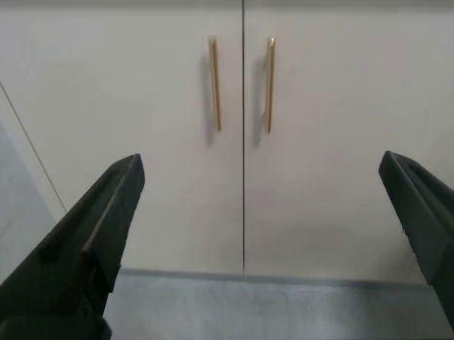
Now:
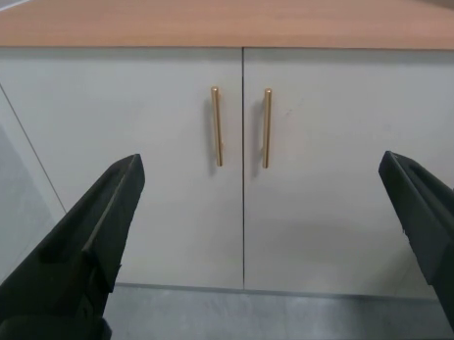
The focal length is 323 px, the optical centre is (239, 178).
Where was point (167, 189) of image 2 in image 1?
[161, 161]
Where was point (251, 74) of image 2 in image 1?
[252, 22]
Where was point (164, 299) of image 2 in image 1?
[160, 286]
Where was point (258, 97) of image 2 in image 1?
[260, 53]
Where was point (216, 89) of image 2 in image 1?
[214, 42]
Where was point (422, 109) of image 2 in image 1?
[439, 64]
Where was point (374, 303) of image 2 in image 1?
[381, 290]
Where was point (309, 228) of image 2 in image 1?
[314, 205]
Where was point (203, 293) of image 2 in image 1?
[201, 280]
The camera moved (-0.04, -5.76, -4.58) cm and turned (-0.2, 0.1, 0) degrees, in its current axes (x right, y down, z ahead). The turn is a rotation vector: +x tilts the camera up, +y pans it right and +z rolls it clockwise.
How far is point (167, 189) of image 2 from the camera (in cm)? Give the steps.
Same point in image 1: (161, 161)
Lens distortion: small
Corrected for the turn = (161, 161) rotated by (0.2, -0.1, 0) degrees = (160, 160)
Disparity in y = 160 − 189 = -29 px
Pixels from centre = 160 − 178 = -18 px
Depth = (focal length × move down − pixels from centre × move ahead) ÷ disparity = (323 × (-5.76) − (-18) × (-4.58)) ÷ (-29) = (-1860.48 − 82.44) ÷ (-29) = -1942.92 ÷ (-29) = 67.0 cm
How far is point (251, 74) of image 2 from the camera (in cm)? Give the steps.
Same point in image 1: (252, 22)
Lens distortion: small
Corrected for the turn = (252, 22) rotated by (0.2, -0.1, 0) degrees = (251, 21)
Disparity in y = 21 − 74 = -53 px
Pixels from centre = 21 − 178 = -157 px
Depth = (focal length × move down − pixels from centre × move ahead) ÷ disparity = (323 × (-5.76) − (-157) × (-4.58)) ÷ (-53) = (-1860.48 − 719.06) ÷ (-53) = -2579.54 ÷ (-53) = 48.7 cm
